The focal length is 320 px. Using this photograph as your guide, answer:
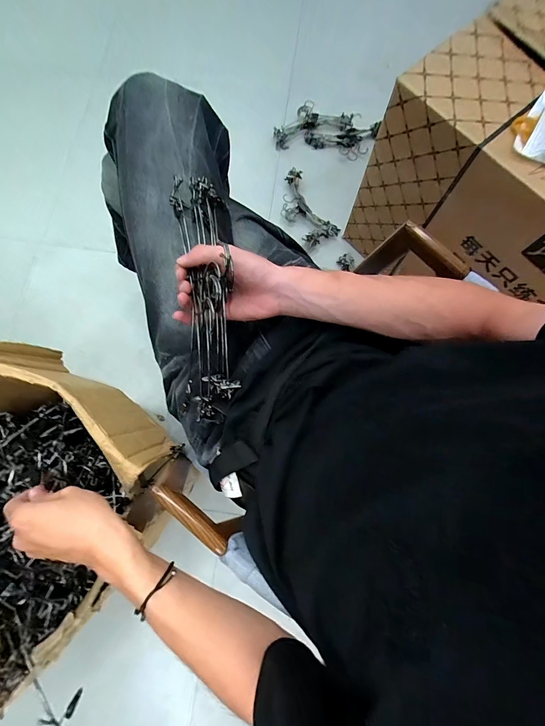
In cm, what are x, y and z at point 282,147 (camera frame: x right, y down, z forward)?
(3.6, -77.7, 116.9)

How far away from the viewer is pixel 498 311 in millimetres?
367

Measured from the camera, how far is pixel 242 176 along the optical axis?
1353 millimetres

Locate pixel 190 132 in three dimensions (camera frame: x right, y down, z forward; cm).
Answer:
(-10.8, -30.5, 42.9)

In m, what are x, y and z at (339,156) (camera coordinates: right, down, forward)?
(0.241, -0.747, 1.172)

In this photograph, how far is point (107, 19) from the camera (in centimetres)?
102.9

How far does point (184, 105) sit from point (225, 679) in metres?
0.667

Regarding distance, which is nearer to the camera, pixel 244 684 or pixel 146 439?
pixel 244 684

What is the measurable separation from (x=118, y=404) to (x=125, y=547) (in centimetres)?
27.5

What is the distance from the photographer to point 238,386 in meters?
0.405

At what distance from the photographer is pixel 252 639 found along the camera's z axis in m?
0.332

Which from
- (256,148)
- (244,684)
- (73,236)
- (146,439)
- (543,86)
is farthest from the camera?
(256,148)

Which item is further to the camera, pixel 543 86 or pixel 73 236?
pixel 73 236

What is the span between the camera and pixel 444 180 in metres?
0.707

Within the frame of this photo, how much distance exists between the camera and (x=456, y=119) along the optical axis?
2.059 ft

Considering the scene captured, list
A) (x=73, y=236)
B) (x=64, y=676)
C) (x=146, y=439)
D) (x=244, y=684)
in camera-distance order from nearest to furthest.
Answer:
1. (x=244, y=684)
2. (x=146, y=439)
3. (x=64, y=676)
4. (x=73, y=236)

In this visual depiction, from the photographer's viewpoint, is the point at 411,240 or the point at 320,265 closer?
the point at 411,240

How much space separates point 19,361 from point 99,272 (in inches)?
28.55

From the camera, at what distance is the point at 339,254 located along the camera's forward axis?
1.081m

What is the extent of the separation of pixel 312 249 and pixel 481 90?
0.548 m

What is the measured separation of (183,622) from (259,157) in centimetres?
139.9

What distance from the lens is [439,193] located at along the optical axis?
0.741 metres

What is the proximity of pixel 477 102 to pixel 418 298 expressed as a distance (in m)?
0.548
